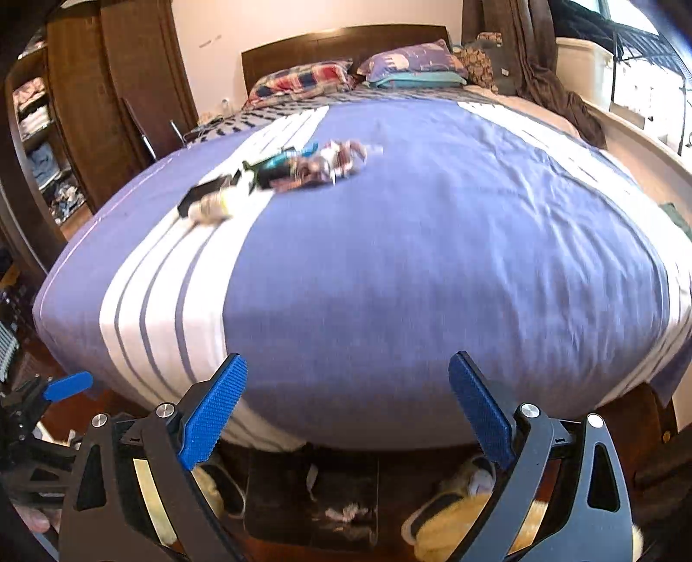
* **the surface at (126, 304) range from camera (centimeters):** 20.2
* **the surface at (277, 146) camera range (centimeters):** 46.6
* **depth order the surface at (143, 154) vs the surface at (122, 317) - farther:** surface at (143, 154)
